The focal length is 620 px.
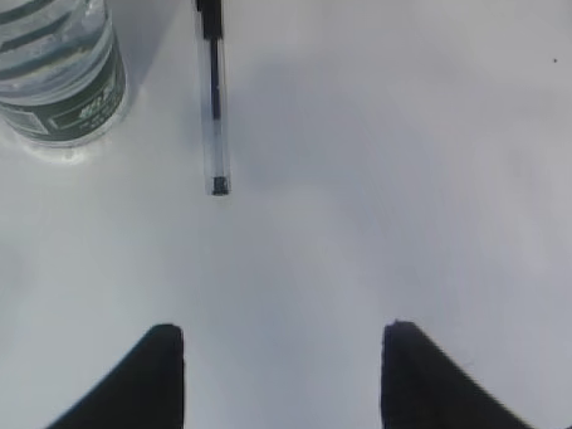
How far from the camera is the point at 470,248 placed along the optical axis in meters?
0.339

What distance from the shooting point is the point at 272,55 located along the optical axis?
1.091 feet

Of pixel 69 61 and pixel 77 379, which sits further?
pixel 77 379

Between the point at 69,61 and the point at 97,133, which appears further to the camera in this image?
the point at 97,133

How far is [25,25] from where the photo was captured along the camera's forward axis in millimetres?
185

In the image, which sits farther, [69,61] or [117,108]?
[117,108]

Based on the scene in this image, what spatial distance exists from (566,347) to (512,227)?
70mm

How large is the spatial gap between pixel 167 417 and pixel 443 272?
25.2 cm

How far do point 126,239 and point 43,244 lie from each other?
0.039m

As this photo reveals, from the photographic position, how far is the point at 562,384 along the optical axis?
0.338 metres

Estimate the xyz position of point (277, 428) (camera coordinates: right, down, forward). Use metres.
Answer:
(-0.004, 0.105, 0.306)

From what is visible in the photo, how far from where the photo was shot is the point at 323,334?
0.317 metres

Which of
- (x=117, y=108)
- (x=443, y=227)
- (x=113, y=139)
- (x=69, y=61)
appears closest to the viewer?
(x=69, y=61)

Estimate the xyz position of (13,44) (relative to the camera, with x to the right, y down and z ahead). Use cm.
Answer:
(-8.4, -5.2, 18.9)

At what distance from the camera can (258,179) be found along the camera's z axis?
32.2 centimetres

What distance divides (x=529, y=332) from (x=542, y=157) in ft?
0.321

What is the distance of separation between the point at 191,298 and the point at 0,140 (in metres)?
0.121

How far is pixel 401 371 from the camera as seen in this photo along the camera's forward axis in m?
0.103

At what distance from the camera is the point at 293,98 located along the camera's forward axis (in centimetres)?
33.1

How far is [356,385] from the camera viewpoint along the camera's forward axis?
1.039 feet

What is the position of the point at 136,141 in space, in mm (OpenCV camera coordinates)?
(-76, -37, 312)

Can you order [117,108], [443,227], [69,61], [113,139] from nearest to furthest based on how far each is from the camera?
1. [69,61]
2. [117,108]
3. [113,139]
4. [443,227]

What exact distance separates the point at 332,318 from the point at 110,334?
4.36 inches
